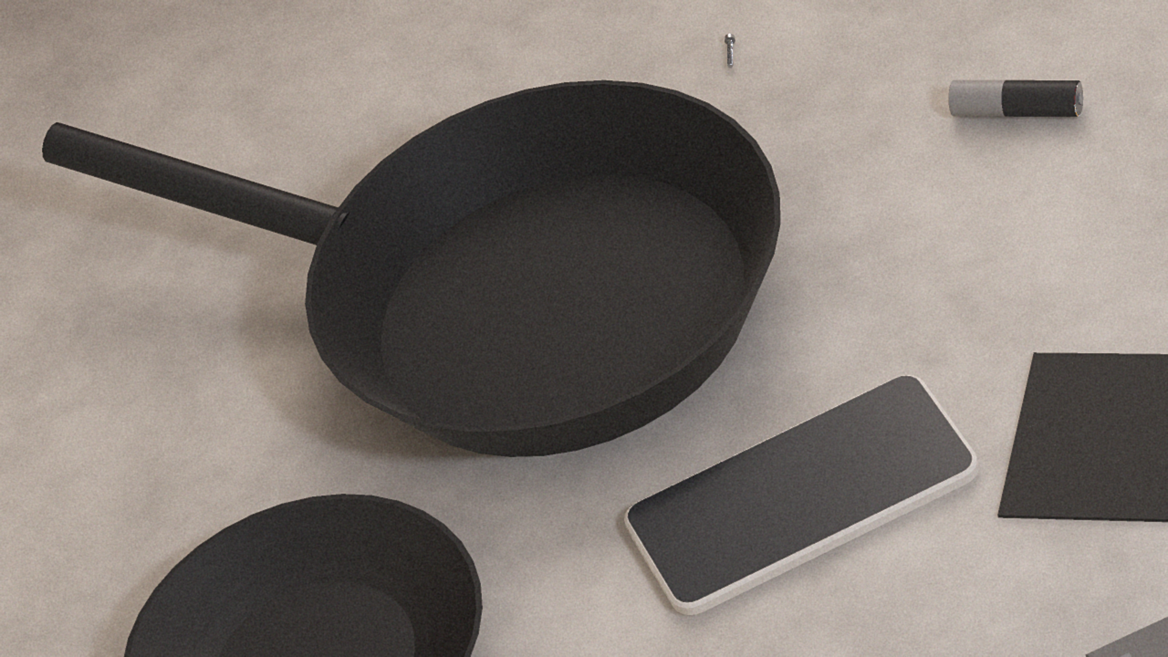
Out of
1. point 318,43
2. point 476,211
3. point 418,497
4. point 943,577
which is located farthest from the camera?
point 318,43

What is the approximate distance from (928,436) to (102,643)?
40.4 cm

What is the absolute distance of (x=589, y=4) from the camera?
209.2cm

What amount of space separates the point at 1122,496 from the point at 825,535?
0.445 ft

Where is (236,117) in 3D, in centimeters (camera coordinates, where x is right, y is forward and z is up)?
(-18.7, 209.8, 11.4)

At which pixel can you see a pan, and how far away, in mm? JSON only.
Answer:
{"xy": [516, 259], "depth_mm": 1960}

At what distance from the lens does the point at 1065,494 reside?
1765 millimetres

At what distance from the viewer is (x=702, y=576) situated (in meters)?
1.776

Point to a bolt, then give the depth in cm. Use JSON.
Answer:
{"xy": [729, 42], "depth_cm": 203.6}

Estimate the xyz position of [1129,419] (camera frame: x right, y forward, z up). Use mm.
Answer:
(251, 1787, -42)

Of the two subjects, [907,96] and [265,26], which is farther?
[265,26]

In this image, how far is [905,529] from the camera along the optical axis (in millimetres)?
1777

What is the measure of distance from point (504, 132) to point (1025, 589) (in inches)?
16.13

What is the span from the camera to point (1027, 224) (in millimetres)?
1894

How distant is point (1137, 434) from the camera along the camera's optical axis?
177.9cm

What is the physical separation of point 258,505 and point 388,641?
12.6 cm

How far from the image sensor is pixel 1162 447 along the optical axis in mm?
1770

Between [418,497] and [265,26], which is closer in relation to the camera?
[418,497]

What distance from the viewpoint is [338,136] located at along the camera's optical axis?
6.780 ft
